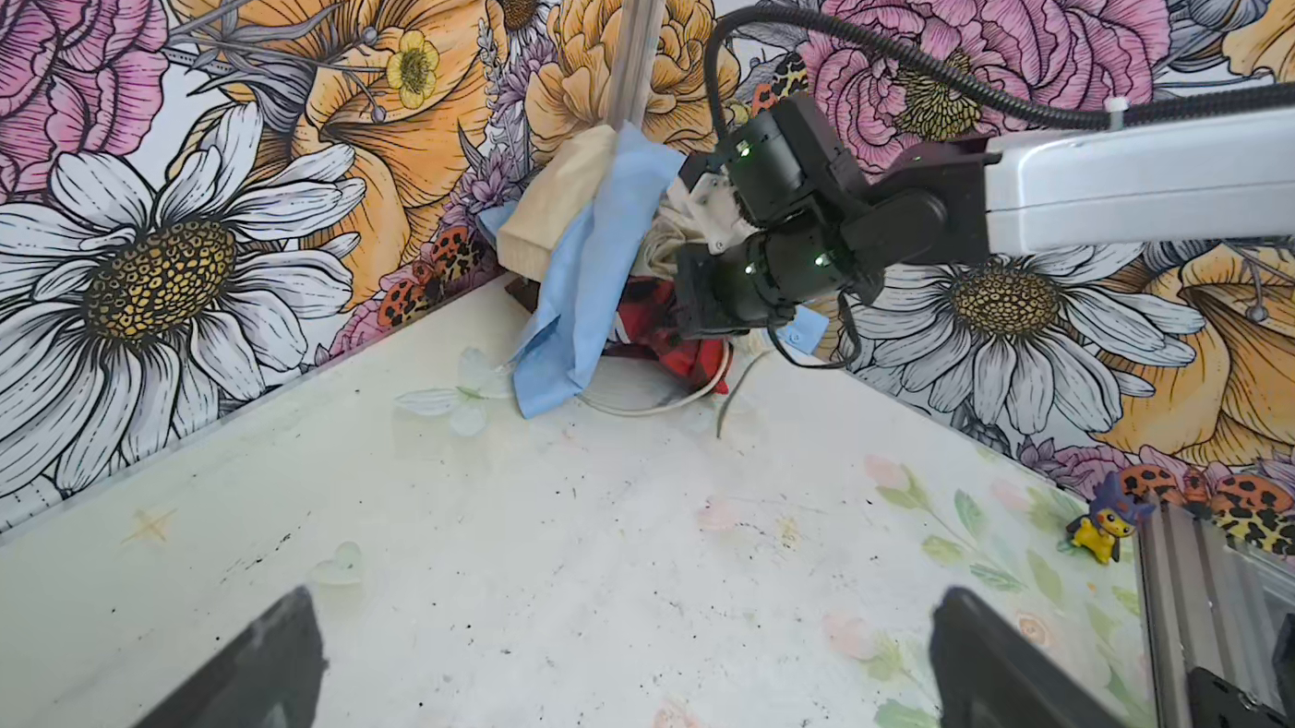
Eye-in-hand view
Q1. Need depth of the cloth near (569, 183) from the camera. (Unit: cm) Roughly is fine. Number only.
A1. 61

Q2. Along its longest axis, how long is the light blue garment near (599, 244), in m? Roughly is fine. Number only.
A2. 0.27

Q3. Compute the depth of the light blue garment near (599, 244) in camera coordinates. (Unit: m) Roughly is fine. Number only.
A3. 0.57

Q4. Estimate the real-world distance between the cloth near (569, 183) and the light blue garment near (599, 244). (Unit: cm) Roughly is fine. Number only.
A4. 8

